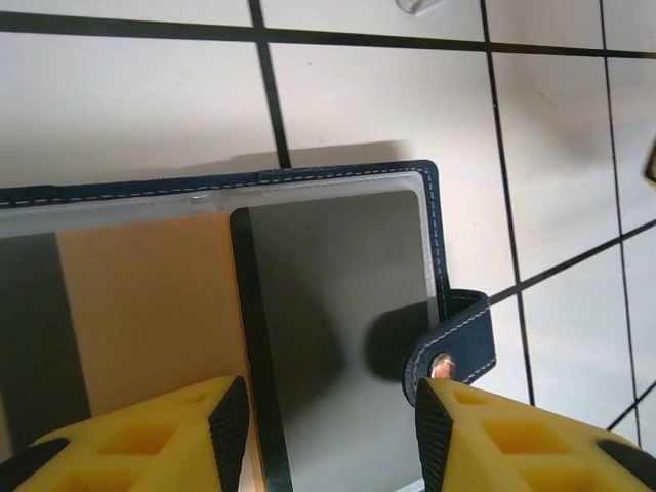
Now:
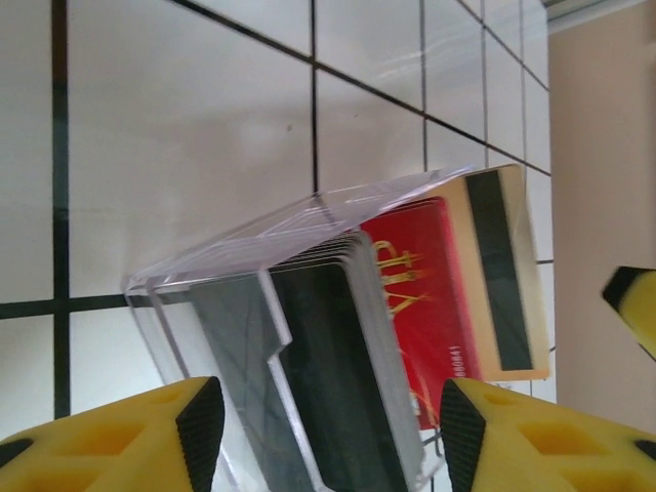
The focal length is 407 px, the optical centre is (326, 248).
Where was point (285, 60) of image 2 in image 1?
out of view
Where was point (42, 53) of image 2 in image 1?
out of view
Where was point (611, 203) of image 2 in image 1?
out of view
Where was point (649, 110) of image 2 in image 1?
out of view
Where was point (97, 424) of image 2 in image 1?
on the gripper
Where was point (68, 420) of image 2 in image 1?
on the gripper
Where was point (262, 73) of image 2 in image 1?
out of view
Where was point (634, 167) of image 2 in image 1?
out of view
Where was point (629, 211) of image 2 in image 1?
out of view
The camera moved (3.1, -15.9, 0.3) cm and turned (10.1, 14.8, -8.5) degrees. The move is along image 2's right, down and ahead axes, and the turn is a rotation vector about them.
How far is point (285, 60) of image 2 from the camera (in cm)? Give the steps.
Same point in image 1: out of view, so can't triangulate
Estimated depth ≈ 17.1 cm
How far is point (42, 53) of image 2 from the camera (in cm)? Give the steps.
Same point in image 1: out of view, so can't triangulate
Estimated depth ≈ 10.7 cm
